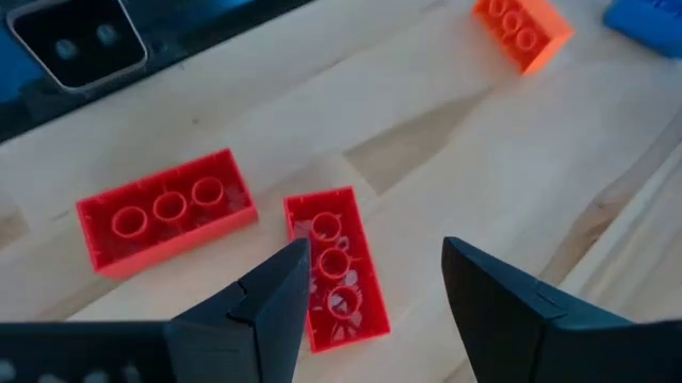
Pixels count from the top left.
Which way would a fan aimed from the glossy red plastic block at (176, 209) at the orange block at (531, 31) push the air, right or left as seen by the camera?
right
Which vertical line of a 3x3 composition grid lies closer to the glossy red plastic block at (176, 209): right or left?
left
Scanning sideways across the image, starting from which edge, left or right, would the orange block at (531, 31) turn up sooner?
right
